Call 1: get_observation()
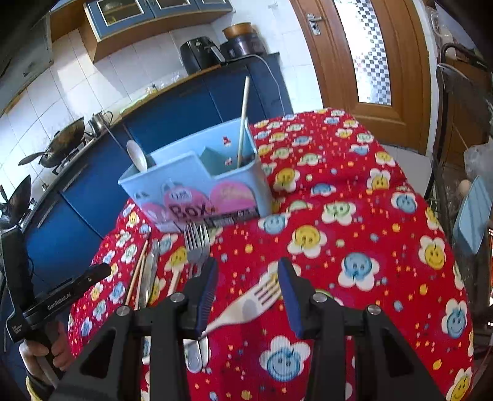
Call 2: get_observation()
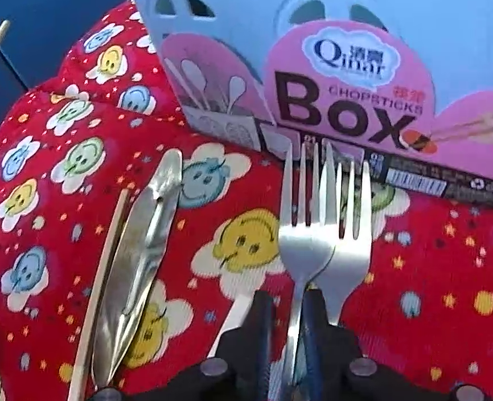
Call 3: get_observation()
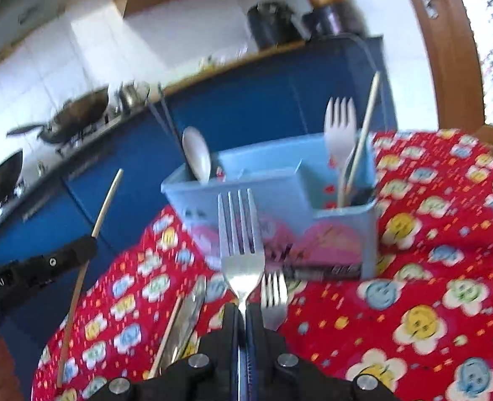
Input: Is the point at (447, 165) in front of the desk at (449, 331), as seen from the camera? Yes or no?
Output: no
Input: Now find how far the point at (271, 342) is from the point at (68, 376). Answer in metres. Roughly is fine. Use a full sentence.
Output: In the real scene, the point at (68, 376) and the point at (271, 342) are separated by 0.30 metres, point to point.
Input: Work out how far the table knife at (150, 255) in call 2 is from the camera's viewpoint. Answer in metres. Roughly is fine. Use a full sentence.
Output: The table knife at (150, 255) in call 2 is at a depth of 0.15 metres.
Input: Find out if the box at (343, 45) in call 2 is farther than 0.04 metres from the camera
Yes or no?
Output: yes
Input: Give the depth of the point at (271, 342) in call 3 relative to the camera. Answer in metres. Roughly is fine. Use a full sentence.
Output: The point at (271, 342) in call 3 is at a depth of 0.09 metres.
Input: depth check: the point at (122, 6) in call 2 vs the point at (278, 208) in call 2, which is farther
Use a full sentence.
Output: Given the point at (122, 6) in call 2 and the point at (278, 208) in call 2, the farther one from the lens is the point at (122, 6) in call 2.
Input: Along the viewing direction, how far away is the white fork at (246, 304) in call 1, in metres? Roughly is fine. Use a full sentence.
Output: The depth of the white fork at (246, 304) in call 1 is 0.16 metres.
